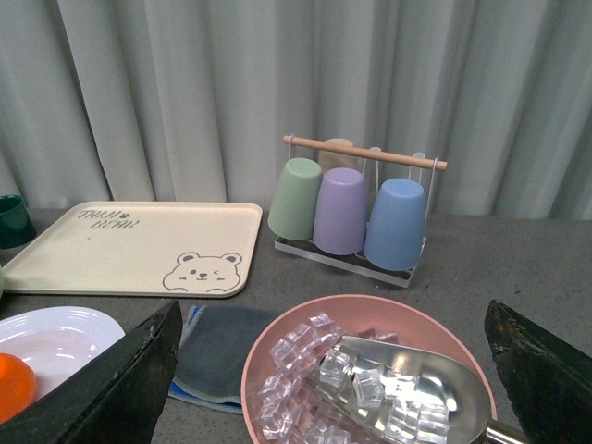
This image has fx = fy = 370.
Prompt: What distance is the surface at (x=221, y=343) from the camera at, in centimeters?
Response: It's about 44.4 centimeters away.

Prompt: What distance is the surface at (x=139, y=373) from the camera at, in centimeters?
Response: It's about 7.7 centimeters away.

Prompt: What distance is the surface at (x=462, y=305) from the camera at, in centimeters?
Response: It's about 51.3 centimeters away.

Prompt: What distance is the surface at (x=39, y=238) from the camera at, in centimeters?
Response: It's about 64.1 centimeters away.

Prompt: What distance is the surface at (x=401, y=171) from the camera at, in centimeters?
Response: It's about 57.0 centimeters away.

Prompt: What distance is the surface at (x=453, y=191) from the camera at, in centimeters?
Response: It's about 74.6 centimeters away.

